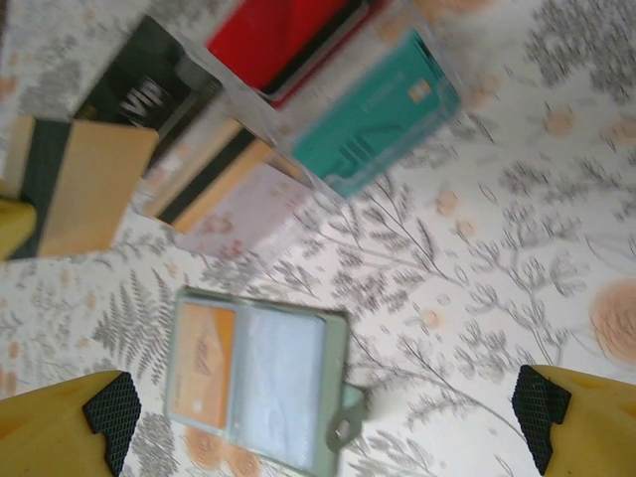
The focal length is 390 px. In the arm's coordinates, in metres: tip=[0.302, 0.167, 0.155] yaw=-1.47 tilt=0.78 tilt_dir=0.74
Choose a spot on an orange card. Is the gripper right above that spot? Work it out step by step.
Orange card: pixel (203, 363)
Spot straight below the gripper: (453, 336)
Offset right in the picture ~ -0.183 m
Offset up in the picture ~ -0.024 m
Picture right, in the arm's axes = (cos(yaw), sin(yaw)) = (cos(-1.47), sin(-1.47)) = (0.101, -0.995)
Picture up, in the arm's axes = (-sin(yaw), cos(yaw)) = (0.995, 0.101)
Move = offset right * picture right + offset up * picture up = -0.183 * (0.101, -0.995) + (-0.024) * (0.995, 0.101) = (-0.042, 0.180) m
Goal = tip + move = (0.302, 0.167) + (-0.042, 0.180) = (0.260, 0.347) m
Distance to move = sqrt((-0.042)**2 + 0.180**2) = 0.185 m
Lined up (within 0.02 m)? 0.185 >= 0.02, so no
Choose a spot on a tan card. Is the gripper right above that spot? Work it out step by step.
Tan card: pixel (87, 189)
Spot straight below the gripper: (453, 336)
Offset right in the picture ~ -0.128 m
Offset up in the picture ~ 0.072 m
Picture right, in the arm's axes = (cos(yaw), sin(yaw)) = (cos(-1.47), sin(-1.47)) = (0.101, -0.995)
Picture up, in the arm's axes = (-sin(yaw), cos(yaw)) = (0.995, 0.101)
Move = offset right * picture right + offset up * picture up = -0.128 * (0.101, -0.995) + 0.072 * (0.995, 0.101) = (0.059, 0.135) m
Goal = tip + move = (0.302, 0.167) + (0.059, 0.135) = (0.361, 0.302) m
Distance to move = sqrt(0.059**2 + 0.135**2) = 0.147 m
Lined up (within 0.02 m)? 0.147 >= 0.02, so no
